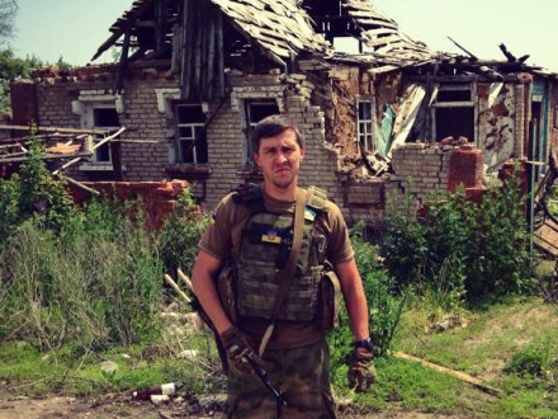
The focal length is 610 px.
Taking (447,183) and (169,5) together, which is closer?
(447,183)

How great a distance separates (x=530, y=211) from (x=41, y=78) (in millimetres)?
10543

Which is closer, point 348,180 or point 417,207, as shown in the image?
point 417,207

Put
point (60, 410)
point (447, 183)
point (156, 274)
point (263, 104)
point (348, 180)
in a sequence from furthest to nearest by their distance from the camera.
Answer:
1. point (263, 104)
2. point (348, 180)
3. point (447, 183)
4. point (156, 274)
5. point (60, 410)

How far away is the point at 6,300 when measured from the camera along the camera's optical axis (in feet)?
20.8

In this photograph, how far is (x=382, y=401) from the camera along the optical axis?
14.4ft

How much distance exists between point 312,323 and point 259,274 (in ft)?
1.13

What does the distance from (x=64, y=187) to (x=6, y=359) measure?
3.12 m

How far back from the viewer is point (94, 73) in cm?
1280

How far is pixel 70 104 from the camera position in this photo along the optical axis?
1326cm

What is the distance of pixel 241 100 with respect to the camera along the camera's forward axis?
37.8ft

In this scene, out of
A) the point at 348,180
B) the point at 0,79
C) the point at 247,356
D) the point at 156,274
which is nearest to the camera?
the point at 247,356

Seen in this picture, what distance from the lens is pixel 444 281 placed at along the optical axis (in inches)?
259

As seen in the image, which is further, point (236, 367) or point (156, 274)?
point (156, 274)

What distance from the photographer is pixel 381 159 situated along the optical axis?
11.3 metres

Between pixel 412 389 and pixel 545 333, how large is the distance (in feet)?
5.77

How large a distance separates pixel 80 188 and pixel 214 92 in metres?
3.82

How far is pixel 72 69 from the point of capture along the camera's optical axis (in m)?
13.1

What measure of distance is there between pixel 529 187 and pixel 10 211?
254 inches

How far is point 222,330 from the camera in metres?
2.69

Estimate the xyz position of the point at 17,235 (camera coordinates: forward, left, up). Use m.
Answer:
(7.36, 3.00, -0.31)

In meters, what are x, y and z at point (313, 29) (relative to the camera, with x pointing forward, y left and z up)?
(14.57, -0.85, 4.23)

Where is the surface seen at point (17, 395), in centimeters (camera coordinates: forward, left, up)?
(501, 207, -148)
